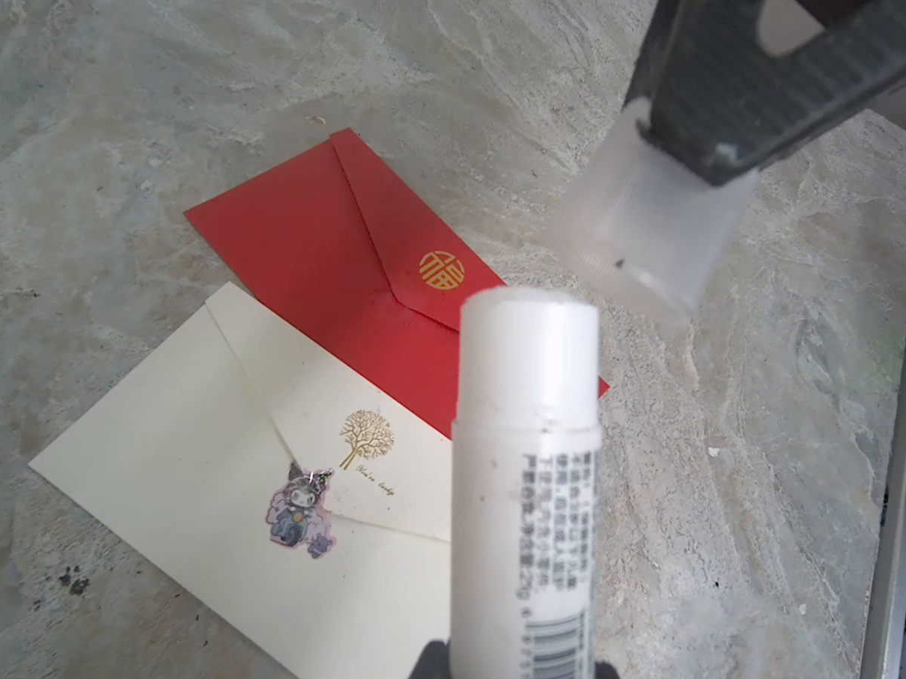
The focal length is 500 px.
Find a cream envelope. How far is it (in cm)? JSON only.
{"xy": [173, 460], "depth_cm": 22.0}
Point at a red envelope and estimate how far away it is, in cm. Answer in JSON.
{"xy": [328, 236], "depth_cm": 28.3}
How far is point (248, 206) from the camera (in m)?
0.280
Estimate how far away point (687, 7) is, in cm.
6.9
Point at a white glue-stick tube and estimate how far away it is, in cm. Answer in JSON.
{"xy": [527, 414], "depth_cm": 7.5}
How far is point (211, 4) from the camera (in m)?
0.340
